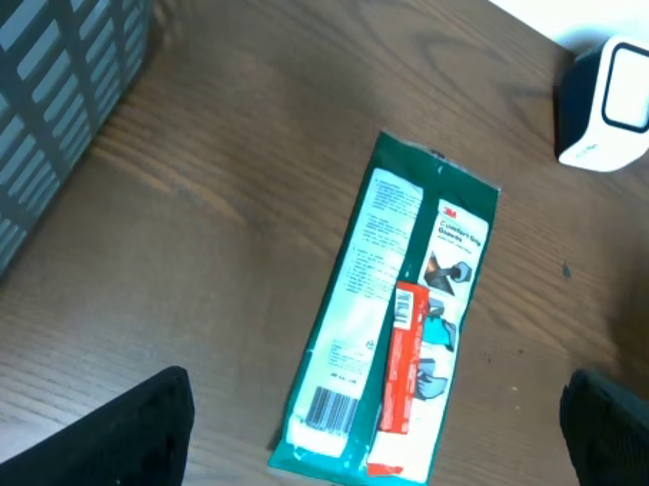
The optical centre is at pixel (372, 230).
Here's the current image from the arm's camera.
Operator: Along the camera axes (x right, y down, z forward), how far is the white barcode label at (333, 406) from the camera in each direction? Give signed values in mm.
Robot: (-32, 140, 367)
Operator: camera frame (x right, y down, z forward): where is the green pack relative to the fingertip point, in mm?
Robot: (48, -54, 340)
